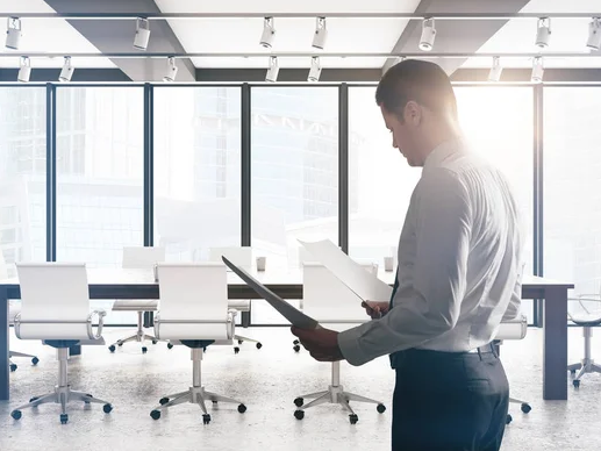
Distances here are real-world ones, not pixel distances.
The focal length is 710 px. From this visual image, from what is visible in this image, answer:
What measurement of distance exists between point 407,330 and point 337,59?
22.2 feet

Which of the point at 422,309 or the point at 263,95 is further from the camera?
the point at 263,95

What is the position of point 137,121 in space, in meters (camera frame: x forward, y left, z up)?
(8.44, 1.94, 1.24)

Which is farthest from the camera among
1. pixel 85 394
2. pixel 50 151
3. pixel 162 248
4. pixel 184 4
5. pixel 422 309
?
pixel 50 151

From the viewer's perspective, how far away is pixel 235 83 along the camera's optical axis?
831 cm

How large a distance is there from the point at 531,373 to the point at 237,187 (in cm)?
397

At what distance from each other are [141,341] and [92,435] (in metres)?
2.77

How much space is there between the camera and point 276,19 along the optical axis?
20.3ft

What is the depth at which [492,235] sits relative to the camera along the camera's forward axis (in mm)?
1425

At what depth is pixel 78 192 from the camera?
8.45m

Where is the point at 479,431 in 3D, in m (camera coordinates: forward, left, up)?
(1.48, -0.37, -0.43)

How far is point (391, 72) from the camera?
1.50 m

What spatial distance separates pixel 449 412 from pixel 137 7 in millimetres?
4461

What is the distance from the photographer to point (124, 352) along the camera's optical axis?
681 centimetres

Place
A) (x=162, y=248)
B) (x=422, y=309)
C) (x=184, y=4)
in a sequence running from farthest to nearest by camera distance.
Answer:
(x=162, y=248)
(x=184, y=4)
(x=422, y=309)

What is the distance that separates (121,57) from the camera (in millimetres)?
6492

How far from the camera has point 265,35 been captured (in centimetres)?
530

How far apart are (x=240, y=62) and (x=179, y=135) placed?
46.2 inches

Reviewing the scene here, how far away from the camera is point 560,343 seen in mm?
5072

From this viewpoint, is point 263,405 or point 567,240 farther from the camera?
point 567,240

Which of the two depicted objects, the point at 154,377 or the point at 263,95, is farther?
the point at 263,95

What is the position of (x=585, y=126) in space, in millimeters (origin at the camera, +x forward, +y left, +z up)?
(8513, -3388, 1183)

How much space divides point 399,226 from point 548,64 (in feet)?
8.14
